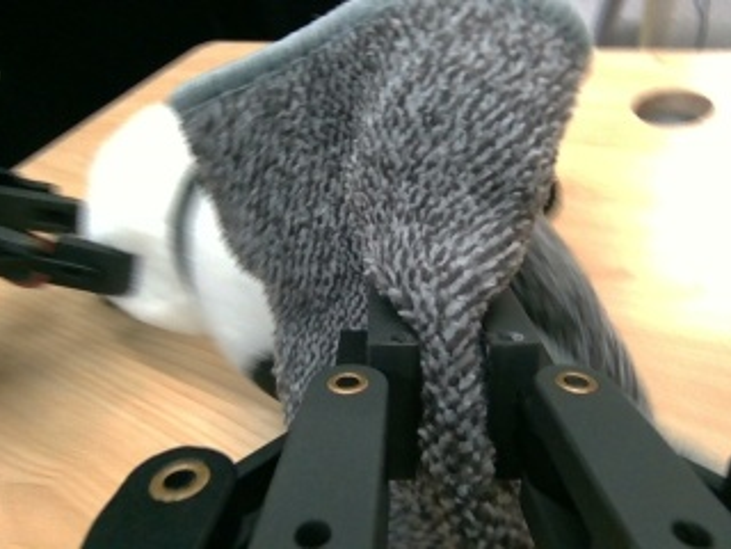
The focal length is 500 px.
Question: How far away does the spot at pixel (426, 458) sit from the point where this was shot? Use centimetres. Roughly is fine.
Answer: 8 centimetres

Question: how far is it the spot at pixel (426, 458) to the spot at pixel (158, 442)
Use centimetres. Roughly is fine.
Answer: 21 centimetres

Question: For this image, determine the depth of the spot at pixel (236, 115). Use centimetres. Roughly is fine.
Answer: 10 centimetres

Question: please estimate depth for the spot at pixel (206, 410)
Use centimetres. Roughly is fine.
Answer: 25 centimetres

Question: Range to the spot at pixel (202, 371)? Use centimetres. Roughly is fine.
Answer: 27 centimetres

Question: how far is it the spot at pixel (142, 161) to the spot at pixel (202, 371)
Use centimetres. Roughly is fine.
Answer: 11 centimetres

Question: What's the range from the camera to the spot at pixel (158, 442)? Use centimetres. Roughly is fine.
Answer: 24 centimetres

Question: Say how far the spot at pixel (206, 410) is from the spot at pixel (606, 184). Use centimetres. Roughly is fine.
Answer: 26 centimetres

